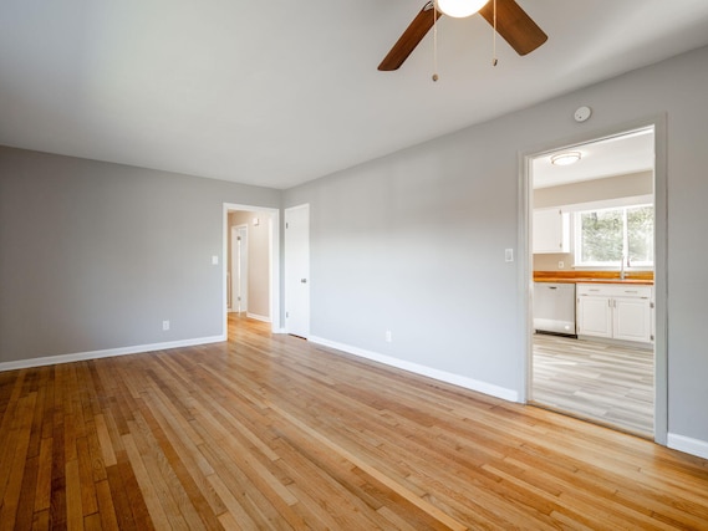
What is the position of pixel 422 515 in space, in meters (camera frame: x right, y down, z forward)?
(0.32, 1.16, 1.62)

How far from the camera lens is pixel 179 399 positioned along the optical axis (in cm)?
303

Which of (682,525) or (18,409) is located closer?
(682,525)

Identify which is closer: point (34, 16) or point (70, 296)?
point (34, 16)

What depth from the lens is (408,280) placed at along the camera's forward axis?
388 cm

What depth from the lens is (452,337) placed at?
3.43m

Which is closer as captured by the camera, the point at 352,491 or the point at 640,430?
the point at 352,491

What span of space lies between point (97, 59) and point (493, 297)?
11.2ft

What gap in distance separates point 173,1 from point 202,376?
3208 mm

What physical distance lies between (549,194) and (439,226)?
3.59 meters

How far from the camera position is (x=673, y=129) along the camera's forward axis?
2.22 meters

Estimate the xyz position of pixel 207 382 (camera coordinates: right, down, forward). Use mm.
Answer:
(-1454, 1161, 3473)

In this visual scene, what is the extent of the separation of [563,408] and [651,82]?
2445 mm

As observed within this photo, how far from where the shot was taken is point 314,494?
1777 mm

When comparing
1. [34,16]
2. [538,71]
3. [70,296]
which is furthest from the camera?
[70,296]

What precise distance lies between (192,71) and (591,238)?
6.22 meters

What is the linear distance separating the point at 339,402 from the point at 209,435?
1.04 meters

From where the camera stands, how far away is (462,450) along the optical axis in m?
2.19

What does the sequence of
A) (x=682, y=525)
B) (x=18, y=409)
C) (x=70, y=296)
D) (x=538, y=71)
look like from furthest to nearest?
1. (x=70, y=296)
2. (x=18, y=409)
3. (x=538, y=71)
4. (x=682, y=525)

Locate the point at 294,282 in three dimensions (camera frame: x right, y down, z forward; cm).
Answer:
(-100, 29, 587)

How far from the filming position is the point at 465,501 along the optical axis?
67.7 inches

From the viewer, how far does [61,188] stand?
4.20 meters

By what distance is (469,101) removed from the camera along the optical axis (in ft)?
9.22
